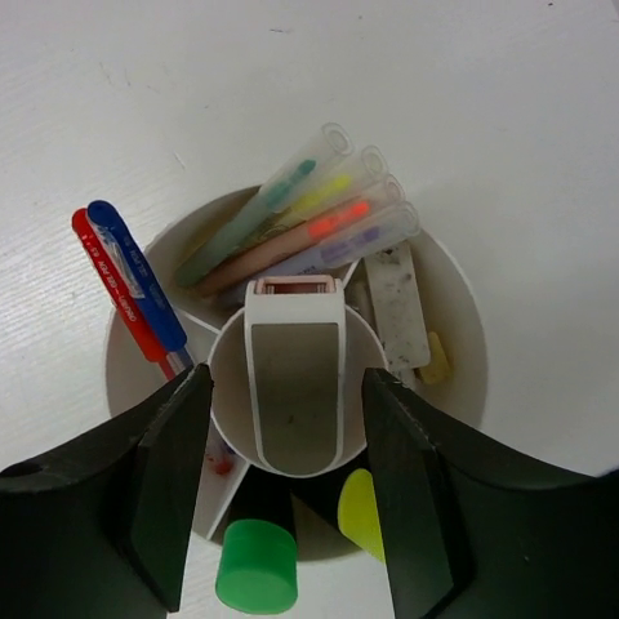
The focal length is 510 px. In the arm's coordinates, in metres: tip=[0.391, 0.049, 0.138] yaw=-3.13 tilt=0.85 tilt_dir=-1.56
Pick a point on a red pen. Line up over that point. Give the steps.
Red pen: at (143, 335)
Spot straight below the gripper: (284, 378)
Error right in the image ≈ -0.053 m
Error up in the image ≈ 0.011 m
Image right, in the arm's axes = (cos(yaw), sin(yaw)) = (cos(-3.13), sin(-3.13)) = (-1.000, -0.012)
Image up, in the arm's axes = (-sin(yaw), cos(yaw)) = (0.012, -1.000)
Move = error right × image right + error up × image up = -0.053 × (-1.000, -0.012) + 0.011 × (0.012, -1.000) = (0.053, -0.010) m
Goal = tip + move = (0.391, 0.049) + (0.053, -0.010) = (0.444, 0.039) m
Distance to move = √(0.053² + (-0.010)²) = 0.054 m
Lined up to begin with (within 0.02 m)? 0.054 ≥ 0.02, so no
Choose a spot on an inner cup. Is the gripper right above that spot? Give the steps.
Inner cup: at (364, 351)
Spot straight below the gripper: (284, 378)
Error right in the image ≈ 0.026 m
Error up in the image ≈ 0.006 m
Image right, in the arm's axes = (cos(yaw), sin(yaw)) = (cos(-3.13), sin(-3.13)) = (-1.000, -0.012)
Image up, in the arm's axes = (-sin(yaw), cos(yaw)) = (0.012, -1.000)
Move = error right × image right + error up × image up = 0.026 × (-1.000, -0.012) + 0.006 × (0.012, -1.000) = (-0.026, -0.006) m
Goal = tip + move = (0.391, 0.049) + (-0.026, -0.006) = (0.365, 0.043) m
Distance to move = √((-0.026)² + (-0.006)²) = 0.027 m
Lined up (within 0.02 m)? 0.027 ≥ 0.02, so no
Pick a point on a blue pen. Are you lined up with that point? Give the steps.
Blue pen: at (110, 226)
Spot straight below the gripper: (284, 378)
Error right in the image ≈ -0.057 m
Error up in the image ≈ 0.048 m
Image right, in the arm's axes = (cos(yaw), sin(yaw)) = (cos(-3.13), sin(-3.13)) = (-1.000, -0.012)
Image up, in the arm's axes = (-sin(yaw), cos(yaw)) = (0.012, -1.000)
Move = error right × image right + error up × image up = -0.057 × (-1.000, -0.012) + 0.048 × (0.012, -1.000) = (0.058, -0.047) m
Goal = tip + move = (0.391, 0.049) + (0.058, -0.047) = (0.449, 0.002) m
Distance to move = √(0.058² + (-0.047)²) = 0.075 m
Lined up (within 0.02 m)? 0.075 ≥ 0.02, so no
